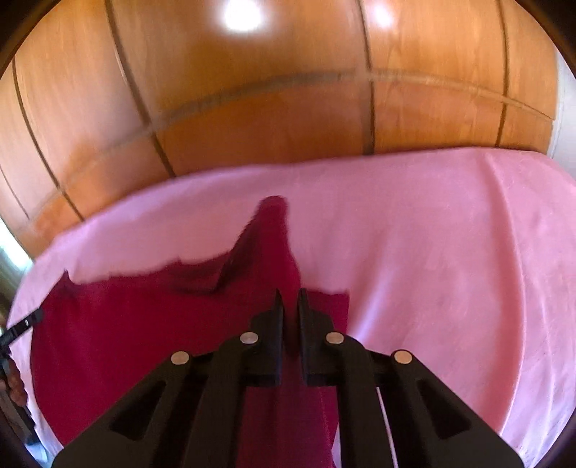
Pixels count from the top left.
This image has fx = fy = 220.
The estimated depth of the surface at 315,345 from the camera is 0.077 m.
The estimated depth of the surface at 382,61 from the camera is 0.243 m.
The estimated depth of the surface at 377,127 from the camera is 0.341 m.
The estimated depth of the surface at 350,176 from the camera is 0.301 m.
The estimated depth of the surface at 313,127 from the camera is 0.343 m.
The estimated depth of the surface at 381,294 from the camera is 0.177 m.
